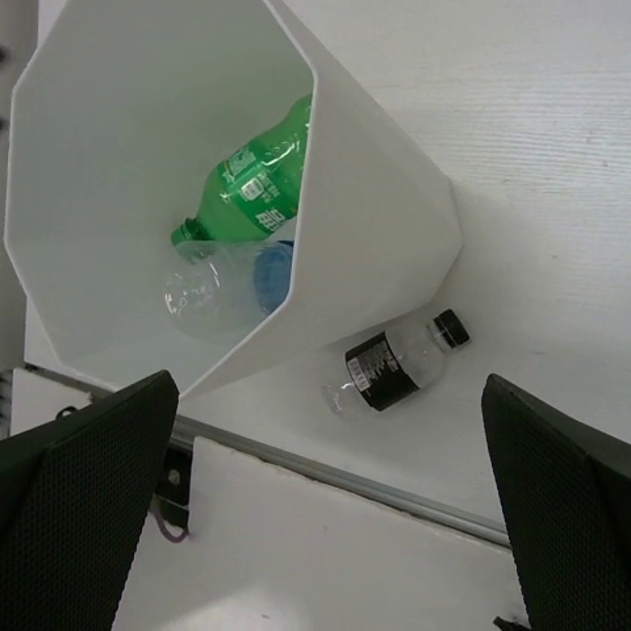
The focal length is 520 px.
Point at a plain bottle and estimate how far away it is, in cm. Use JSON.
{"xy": [397, 362], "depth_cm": 43.0}
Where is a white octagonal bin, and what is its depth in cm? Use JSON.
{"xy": [141, 92], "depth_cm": 32.0}
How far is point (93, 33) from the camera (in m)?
0.279
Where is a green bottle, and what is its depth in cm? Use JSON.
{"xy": [251, 191], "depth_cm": 34.7}
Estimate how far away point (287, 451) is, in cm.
56.6
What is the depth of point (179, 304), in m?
0.337
